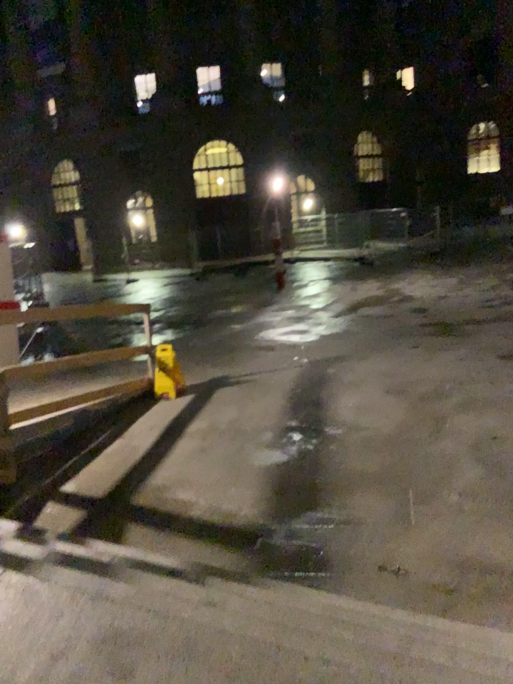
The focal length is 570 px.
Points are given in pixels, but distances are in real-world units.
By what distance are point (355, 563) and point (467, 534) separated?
30.8 inches

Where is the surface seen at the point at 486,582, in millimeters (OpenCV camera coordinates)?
(1289, 1385, 3201)

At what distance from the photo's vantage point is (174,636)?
188 centimetres

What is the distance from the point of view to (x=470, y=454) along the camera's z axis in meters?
4.78

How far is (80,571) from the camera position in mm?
2615

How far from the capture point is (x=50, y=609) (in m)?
2.06

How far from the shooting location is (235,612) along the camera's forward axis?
2.23 meters

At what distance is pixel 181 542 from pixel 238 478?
3.33 feet

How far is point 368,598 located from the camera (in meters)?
3.10

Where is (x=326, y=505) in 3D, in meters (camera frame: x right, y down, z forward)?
(0.52, 1.25, 4.19)

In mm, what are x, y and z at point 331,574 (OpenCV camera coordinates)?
(443, 1398, 3340)

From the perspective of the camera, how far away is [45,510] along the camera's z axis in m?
4.42

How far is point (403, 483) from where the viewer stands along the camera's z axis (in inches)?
173

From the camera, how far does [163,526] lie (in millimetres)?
4074
